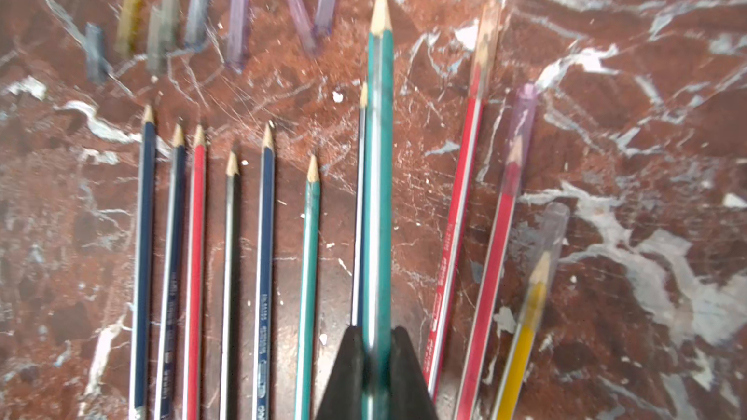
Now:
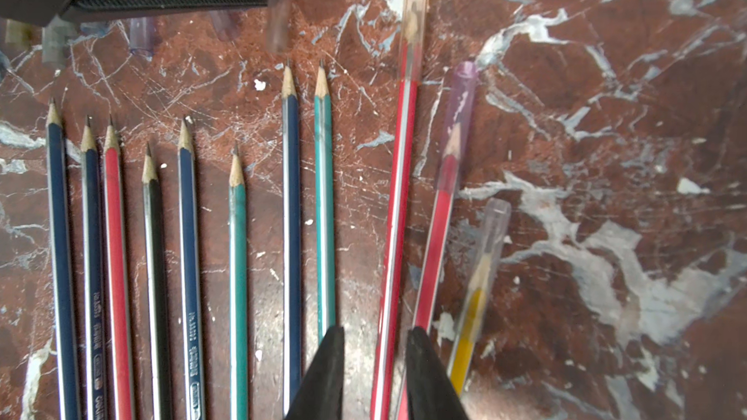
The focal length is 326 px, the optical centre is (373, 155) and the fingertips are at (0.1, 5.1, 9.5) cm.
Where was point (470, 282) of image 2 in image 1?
[530, 279]
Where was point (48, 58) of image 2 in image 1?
[151, 67]
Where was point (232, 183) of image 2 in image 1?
[310, 179]
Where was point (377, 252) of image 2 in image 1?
[441, 248]
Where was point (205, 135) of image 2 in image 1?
[285, 138]
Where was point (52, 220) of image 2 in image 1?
[139, 206]
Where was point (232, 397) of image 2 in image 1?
[298, 377]
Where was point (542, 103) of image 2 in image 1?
[595, 123]
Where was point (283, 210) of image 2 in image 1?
[356, 206]
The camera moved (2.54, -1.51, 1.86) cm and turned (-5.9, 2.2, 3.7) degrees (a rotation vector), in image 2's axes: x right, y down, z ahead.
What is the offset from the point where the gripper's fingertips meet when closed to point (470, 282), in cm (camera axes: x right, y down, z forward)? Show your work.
Same point in image 1: (530, 279)
Lens distortion: small
With the camera's turn undone = (530, 279) rotated by (5.9, -2.2, -3.7) degrees = (517, 231)
Disparity in y = 231 - 282 = -51 px
Pixels from centre = 231 - 155 = 76 px
Depth = (focal length * move down - pixels from centre * move ahead) / disparity = (326 * (-1.51) - 76 * 1.86) / (-51) = (-492.26 - 141.36) / (-51) = -633.62 / (-51) = 12.4 cm
Right of the camera: about 3.7 cm
Down from the camera: about 4.5 cm
From the fingertips = (right, down, depth) - fingertips = (3.7, 4.5, 12.4) - (0.1, 5.1, 9.5) = (3.6, -0.6, 2.9) cm
Between the fingers? no
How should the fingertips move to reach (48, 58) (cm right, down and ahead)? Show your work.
Same point in image 1: (151, 67)
Lens distortion: small
With the camera's turn undone = (151, 67) rotated by (5.9, -2.2, -3.7) degrees = (118, 43)
Disparity in x = 118 - 48 = 70 px
Pixels from centre = 118 - 373 = -255 px
Depth = (focal length * move right - pixels from centre * move ahead) / disparity = (326 * 2.54 - (-255) * 1.86) / 70 = (828.04 - (-474.3)) / 70 = 1302.34 / 70 = 18.6 cm
Right of the camera: about -18.6 cm
Down from the camera: about -5.2 cm
From the fingertips = (right, down, depth) - fingertips = (-18.6, -5.2, 18.6) - (0.1, 5.1, 9.5) = (-18.7, -10.3, 9.1) cm
Between the fingers? no
